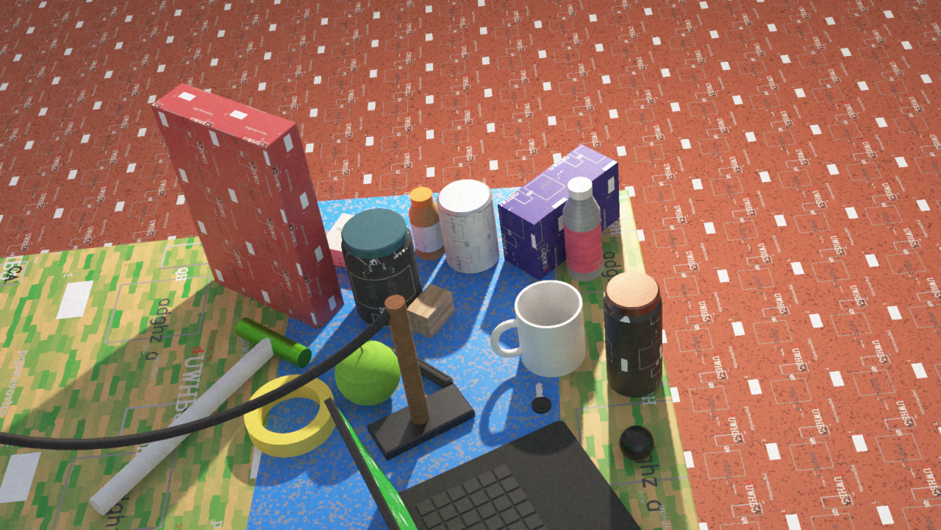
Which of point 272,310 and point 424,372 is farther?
point 272,310

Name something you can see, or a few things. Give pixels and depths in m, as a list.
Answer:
- ball (636,443): 1.270 m
- box (251,202): 1.400 m

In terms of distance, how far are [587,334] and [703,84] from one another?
5.735 feet

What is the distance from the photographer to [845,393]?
7.317ft

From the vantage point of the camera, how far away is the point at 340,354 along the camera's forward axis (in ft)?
4.036

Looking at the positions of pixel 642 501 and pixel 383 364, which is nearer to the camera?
pixel 642 501

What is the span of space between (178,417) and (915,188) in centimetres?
187.9

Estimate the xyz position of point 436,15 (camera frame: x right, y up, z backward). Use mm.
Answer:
(-103, 749, -3449)

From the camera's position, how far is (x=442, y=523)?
1.249m

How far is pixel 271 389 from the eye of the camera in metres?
1.406

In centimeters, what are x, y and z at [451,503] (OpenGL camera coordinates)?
(-2.1, -26.3, -126.6)

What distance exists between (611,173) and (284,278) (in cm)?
45.3

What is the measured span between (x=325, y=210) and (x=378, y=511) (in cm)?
54.9

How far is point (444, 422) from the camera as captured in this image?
53.07 inches

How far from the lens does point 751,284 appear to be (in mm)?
2475

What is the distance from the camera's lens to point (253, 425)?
136.6 centimetres

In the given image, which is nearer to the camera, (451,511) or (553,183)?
(451,511)

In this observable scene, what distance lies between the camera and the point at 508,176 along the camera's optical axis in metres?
2.843
